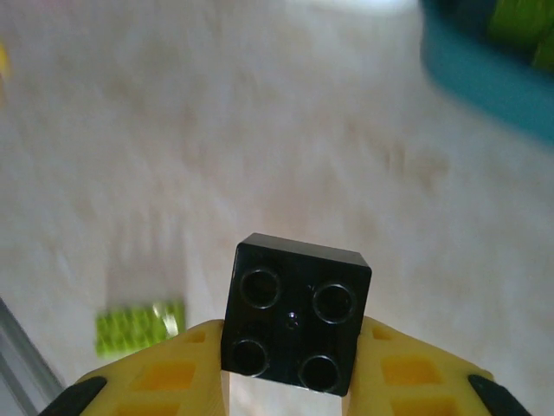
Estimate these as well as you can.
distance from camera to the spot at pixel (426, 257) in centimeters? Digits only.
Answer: 21
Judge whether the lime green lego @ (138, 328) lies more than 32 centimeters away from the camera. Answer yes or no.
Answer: no
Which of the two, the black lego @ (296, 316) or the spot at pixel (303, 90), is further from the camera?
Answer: spot at pixel (303, 90)
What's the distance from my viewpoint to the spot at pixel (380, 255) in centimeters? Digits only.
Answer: 22
